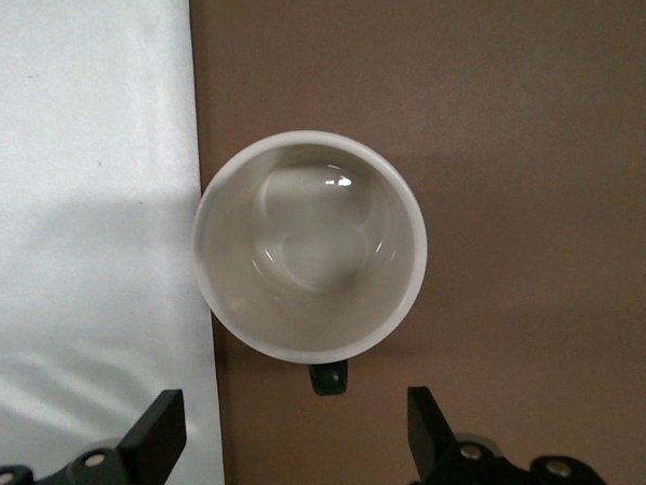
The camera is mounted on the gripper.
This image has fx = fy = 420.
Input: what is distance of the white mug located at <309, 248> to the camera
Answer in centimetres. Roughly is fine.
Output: ~25 centimetres
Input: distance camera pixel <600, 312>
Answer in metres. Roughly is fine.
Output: ~0.25 metres
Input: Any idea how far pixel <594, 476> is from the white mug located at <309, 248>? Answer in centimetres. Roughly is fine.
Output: ~18 centimetres
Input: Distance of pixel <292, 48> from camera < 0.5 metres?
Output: Yep
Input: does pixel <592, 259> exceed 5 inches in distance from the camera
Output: Yep
